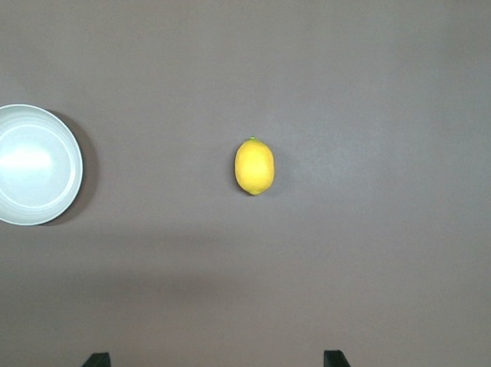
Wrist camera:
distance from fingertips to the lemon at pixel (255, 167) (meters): 0.416
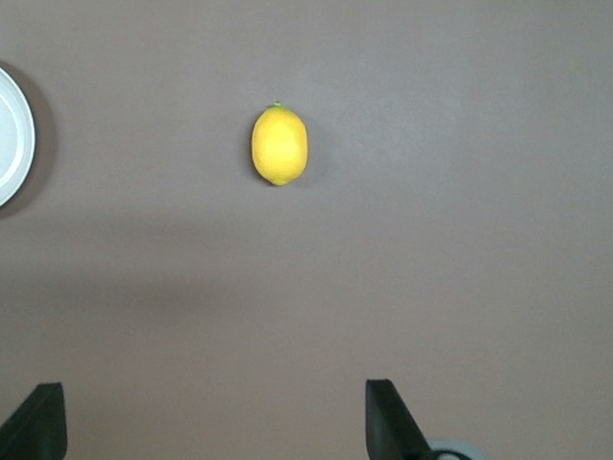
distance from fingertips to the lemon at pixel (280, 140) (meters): 0.408
